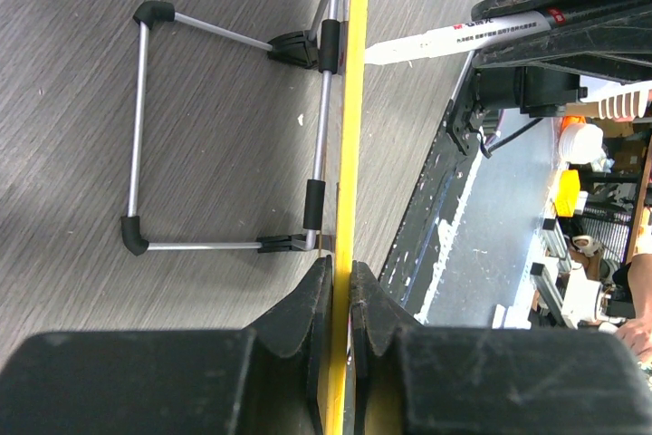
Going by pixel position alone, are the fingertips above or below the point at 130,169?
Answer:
below
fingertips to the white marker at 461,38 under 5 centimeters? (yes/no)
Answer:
no
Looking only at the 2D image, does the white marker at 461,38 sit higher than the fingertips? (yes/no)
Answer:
yes
